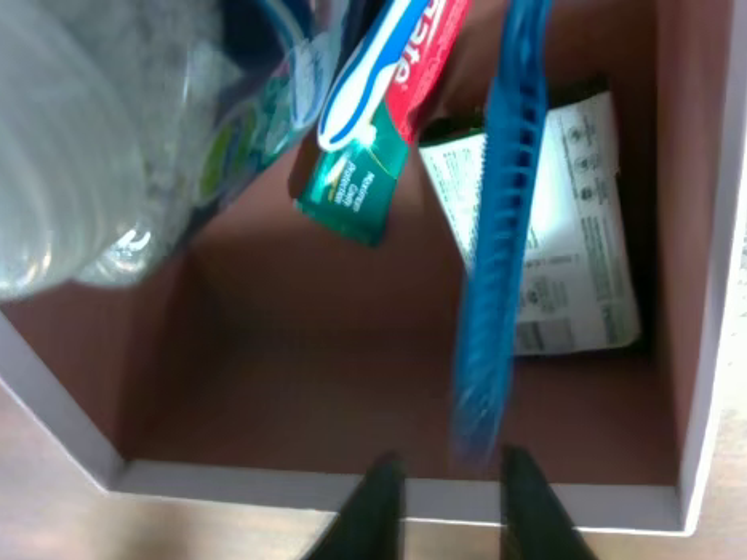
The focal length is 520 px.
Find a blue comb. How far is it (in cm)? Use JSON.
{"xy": [515, 111], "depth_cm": 12.3}
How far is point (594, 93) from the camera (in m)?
0.14
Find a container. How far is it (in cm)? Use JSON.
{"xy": [224, 384], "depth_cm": 22.0}
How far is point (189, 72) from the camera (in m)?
0.08
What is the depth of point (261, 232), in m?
0.21
